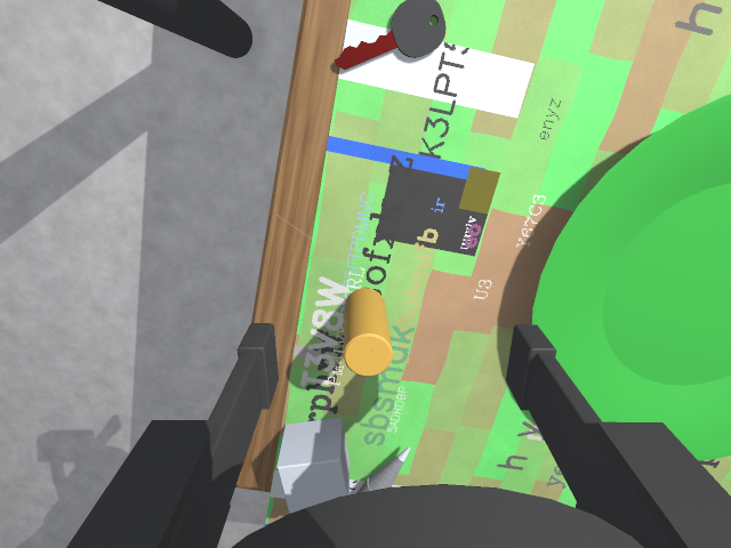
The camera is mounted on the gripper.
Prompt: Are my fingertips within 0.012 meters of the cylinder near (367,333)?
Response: no

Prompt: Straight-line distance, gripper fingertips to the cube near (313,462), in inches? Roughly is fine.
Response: The cube near (313,462) sits 4 inches from the gripper's fingertips.

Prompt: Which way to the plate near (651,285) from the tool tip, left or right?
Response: The plate near (651,285) is positioned to the gripper's right.

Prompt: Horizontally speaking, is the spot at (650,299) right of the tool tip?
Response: yes

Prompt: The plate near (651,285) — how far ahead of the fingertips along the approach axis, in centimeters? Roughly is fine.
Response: The approach depth from the fingertips to the plate near (651,285) is about 8 centimeters.

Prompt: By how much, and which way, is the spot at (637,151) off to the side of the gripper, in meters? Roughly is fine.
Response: Laterally, the spot at (637,151) lies away from the gripper tips by 0.11 meters right.

